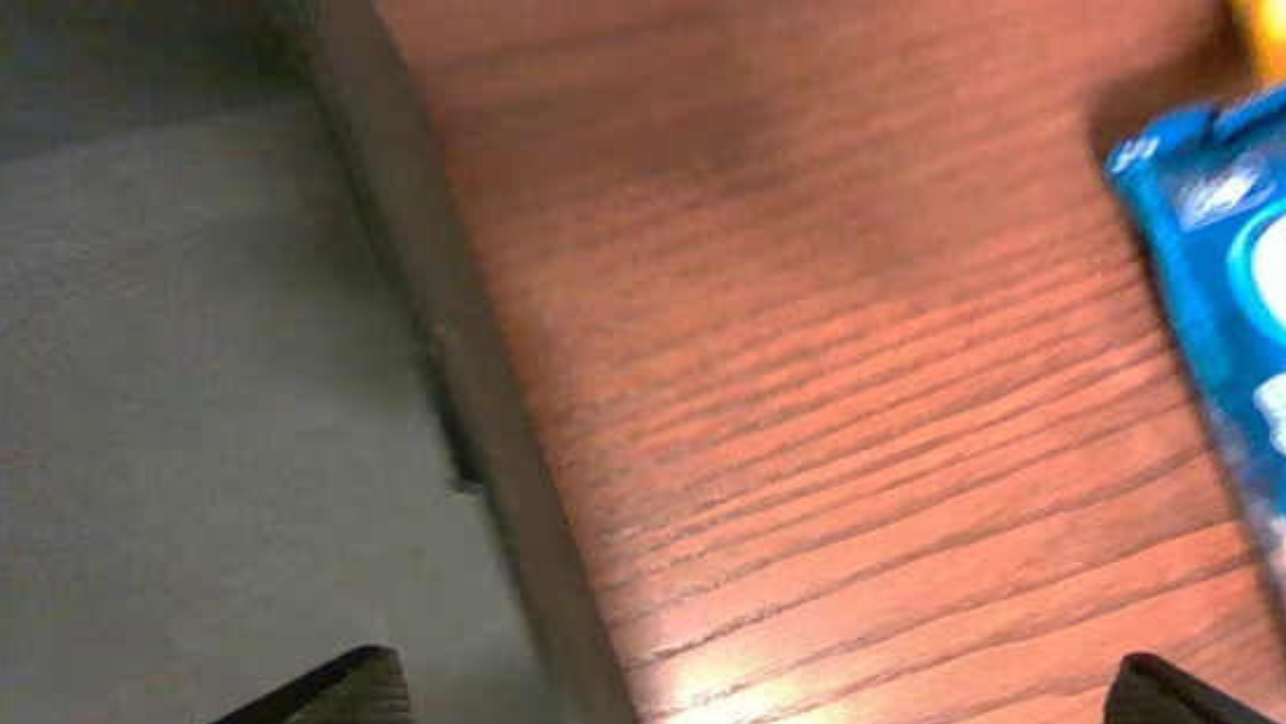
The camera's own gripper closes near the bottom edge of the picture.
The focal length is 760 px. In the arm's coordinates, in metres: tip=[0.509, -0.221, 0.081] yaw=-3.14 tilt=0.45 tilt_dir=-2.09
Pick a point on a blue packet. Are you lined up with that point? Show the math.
Blue packet: pixel (1242, 179)
Where the gripper would land: (660, 542)
Gap right in the picture ≈ 0.126 m
Gap up in the picture ≈ 0.085 m
Picture right, in the arm's axes = (cos(yaw), sin(yaw)) = (cos(-3.14), sin(-3.14)) = (-1.000, -0.002)
Picture up, in the arm's axes = (-sin(yaw), cos(yaw)) = (0.002, -1.000)
Move = gap right · picture right + gap up · picture up = 0.126 · (-1.000, -0.002) + 0.085 · (0.002, -1.000) = (-0.126, -0.085) m
Target = tip + move = (0.509, -0.221) + (-0.126, -0.085) = (0.383, -0.306) m
Distance to move = √((-0.126)² + (-0.085)²) = 0.152 m
Lined up (within 0.02 m)? 0.152 ≥ 0.02, so no
